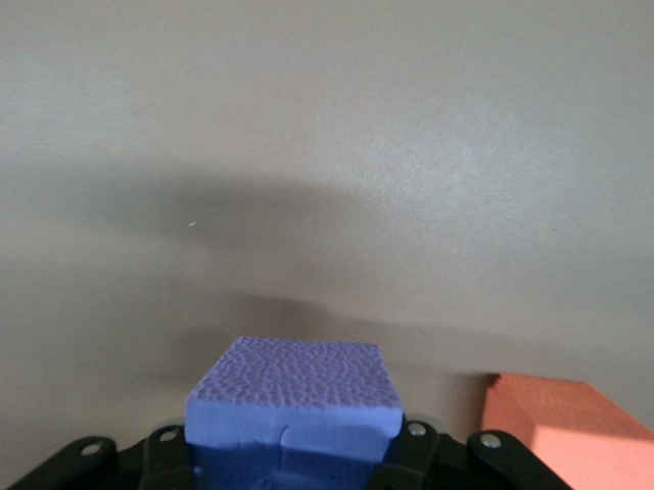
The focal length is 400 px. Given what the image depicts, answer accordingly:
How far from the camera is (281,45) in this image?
0.691ft

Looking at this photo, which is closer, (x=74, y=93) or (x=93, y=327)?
(x=74, y=93)

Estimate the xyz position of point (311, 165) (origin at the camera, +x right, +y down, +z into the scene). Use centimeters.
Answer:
(-1.0, -4.5, 21.9)

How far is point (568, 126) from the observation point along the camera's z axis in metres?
0.211

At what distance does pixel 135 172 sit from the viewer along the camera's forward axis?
22.3cm

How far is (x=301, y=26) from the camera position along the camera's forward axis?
209 millimetres

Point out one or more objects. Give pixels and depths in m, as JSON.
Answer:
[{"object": "orange block", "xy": [568, 434], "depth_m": 0.179}, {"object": "purple block", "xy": [290, 404], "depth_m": 0.105}]

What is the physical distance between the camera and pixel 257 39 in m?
0.210

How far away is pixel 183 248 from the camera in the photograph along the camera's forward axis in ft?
0.751

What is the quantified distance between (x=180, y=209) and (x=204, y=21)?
10.2 centimetres

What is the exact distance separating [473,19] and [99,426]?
324 mm

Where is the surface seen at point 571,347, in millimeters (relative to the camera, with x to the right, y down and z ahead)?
(142, 59, 230)

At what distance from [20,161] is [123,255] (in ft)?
0.257

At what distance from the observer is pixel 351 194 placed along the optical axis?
0.221 m

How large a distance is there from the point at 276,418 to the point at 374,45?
0.620ft

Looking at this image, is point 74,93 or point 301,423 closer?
point 301,423

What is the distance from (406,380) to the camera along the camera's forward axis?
0.774ft

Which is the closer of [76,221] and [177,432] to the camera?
[177,432]
